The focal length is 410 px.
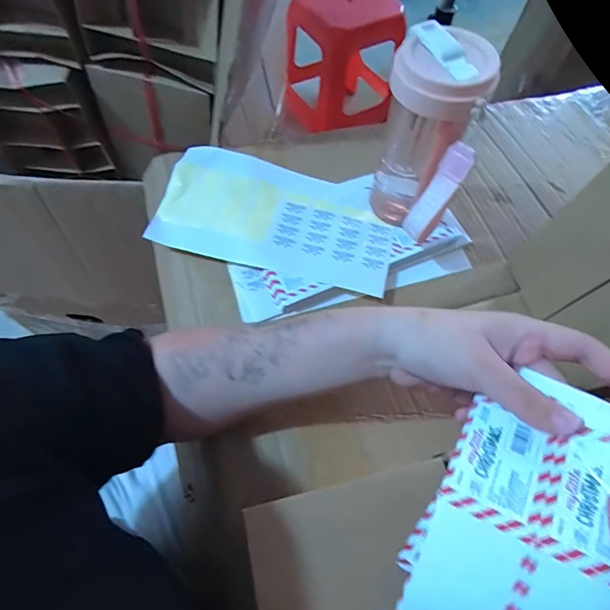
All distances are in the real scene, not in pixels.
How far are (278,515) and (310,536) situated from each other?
2.7 cm

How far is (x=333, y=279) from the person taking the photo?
429mm

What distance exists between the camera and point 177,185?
47.4cm

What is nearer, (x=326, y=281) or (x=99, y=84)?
(x=326, y=281)

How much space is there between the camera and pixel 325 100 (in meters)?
1.559

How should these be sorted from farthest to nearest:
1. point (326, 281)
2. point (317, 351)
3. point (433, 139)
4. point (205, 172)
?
point (205, 172)
point (326, 281)
point (433, 139)
point (317, 351)

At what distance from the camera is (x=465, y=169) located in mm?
354

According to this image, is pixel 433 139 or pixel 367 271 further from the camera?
pixel 367 271

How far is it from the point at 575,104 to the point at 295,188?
1.585 ft

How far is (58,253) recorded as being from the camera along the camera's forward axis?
747 millimetres

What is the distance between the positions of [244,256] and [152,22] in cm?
30.9

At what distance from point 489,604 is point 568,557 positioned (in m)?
0.046

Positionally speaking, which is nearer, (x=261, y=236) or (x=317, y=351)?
(x=317, y=351)

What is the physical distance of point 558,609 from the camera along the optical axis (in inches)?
7.62

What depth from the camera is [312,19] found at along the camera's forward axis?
136.7 centimetres

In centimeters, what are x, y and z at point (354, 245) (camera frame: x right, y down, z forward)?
(5.4, -6.5, 44.5)

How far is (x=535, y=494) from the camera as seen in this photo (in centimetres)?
21.9

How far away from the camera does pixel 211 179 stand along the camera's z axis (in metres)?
0.470

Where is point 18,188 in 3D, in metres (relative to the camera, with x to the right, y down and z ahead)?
(-0.418, -0.170, 0.593)

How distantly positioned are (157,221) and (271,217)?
0.427 feet

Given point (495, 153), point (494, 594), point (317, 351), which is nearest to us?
point (494, 594)

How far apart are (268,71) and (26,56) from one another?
1.442ft

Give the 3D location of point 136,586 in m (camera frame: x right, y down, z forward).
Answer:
(-0.097, 0.163, 0.235)
